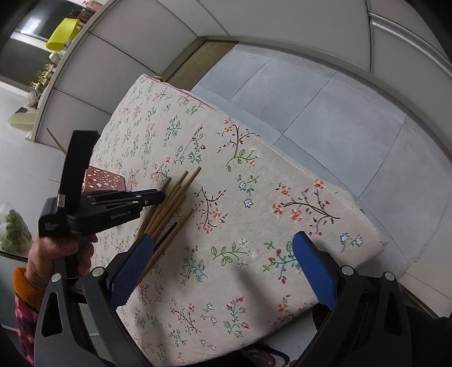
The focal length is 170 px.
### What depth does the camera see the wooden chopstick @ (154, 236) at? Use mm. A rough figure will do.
Around 236 mm

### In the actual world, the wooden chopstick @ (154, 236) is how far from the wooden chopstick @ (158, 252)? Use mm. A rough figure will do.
Around 25 mm

